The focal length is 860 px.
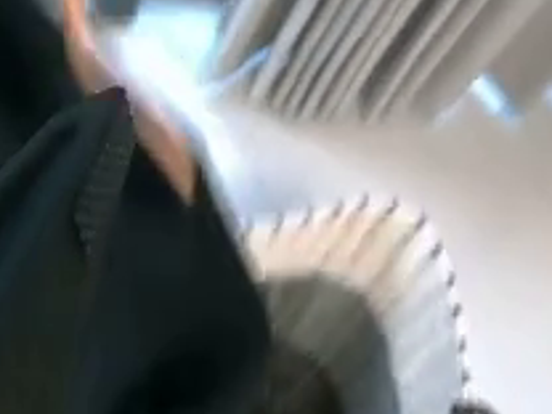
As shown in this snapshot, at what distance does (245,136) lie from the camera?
1389 mm

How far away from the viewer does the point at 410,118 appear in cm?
151.3

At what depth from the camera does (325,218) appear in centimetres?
89.8

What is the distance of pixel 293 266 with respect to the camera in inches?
38.90

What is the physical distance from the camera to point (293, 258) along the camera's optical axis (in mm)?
960

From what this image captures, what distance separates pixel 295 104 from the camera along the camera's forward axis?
1.429 meters

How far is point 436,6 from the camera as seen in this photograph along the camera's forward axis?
1.236 m

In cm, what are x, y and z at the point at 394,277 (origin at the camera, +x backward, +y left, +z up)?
(-96.8, -13.6, -7.8)

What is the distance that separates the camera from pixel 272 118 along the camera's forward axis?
4.660 feet

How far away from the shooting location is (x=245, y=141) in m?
1.387

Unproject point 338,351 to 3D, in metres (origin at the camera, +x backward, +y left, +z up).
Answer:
(-1.100, -0.083, -0.180)

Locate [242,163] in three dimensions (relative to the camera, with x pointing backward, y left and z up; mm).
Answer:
(-1371, 47, 72)
